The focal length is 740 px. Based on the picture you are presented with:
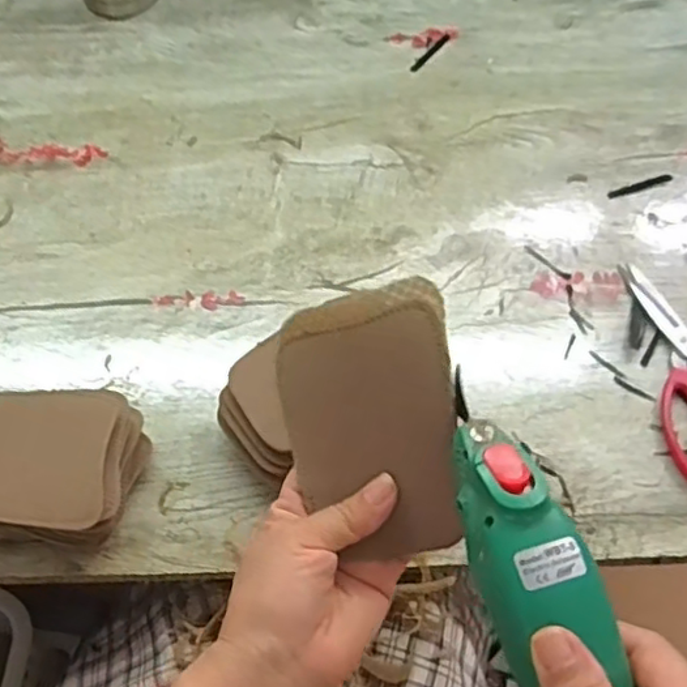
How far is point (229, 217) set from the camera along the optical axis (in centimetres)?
62.8

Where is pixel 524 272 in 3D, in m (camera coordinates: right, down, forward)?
(0.136, -0.047, 0.612)

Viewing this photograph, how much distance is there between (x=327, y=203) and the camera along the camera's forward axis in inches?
25.23

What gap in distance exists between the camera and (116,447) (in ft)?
1.46

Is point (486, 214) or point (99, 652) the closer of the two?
point (99, 652)

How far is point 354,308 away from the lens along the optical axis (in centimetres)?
35.7

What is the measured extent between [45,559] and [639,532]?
0.40 meters

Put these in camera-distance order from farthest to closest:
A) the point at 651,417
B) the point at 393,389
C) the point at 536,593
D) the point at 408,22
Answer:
1. the point at 408,22
2. the point at 651,417
3. the point at 393,389
4. the point at 536,593

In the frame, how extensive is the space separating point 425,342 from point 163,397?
0.851 feet

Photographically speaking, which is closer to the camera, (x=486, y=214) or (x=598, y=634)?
(x=598, y=634)

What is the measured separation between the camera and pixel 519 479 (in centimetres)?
29.3

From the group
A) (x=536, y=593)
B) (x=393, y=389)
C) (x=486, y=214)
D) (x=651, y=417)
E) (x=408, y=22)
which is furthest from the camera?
(x=408, y=22)

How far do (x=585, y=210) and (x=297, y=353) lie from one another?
0.36m

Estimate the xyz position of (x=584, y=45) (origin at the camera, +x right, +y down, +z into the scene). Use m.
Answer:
(0.208, -0.252, 0.755)

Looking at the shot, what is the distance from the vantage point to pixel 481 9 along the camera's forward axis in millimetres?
778

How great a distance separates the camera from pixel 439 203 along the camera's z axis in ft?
2.12

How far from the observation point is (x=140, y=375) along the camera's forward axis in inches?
21.25

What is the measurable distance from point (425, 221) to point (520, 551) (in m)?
0.39

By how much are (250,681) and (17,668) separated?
0.38 metres

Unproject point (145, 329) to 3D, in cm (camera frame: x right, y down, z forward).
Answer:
(-15.1, -0.7, 56.2)

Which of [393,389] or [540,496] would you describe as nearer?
[540,496]

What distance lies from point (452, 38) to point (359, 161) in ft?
0.56

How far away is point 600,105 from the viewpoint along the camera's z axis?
0.71 meters
